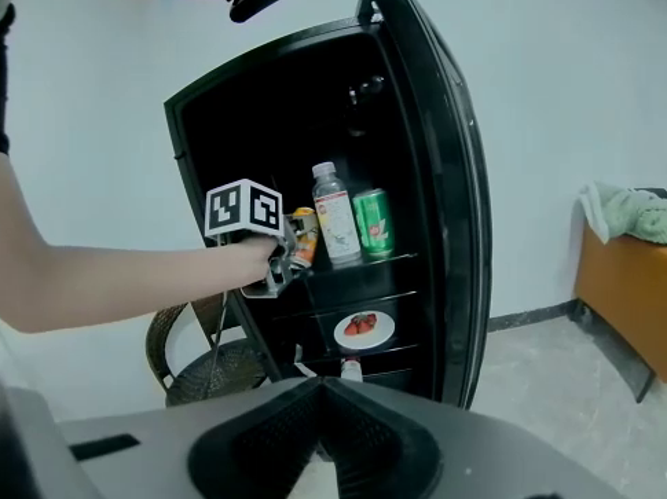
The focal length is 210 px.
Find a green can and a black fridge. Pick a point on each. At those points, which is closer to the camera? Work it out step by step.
Green can: at (370, 205), depth ≈ 34.0 cm
Black fridge: at (370, 95), depth ≈ 24.4 cm
Depths: 24.4 < 34.0
Answer: black fridge
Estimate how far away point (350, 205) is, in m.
0.358
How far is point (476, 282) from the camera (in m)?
0.241
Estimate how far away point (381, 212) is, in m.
0.341
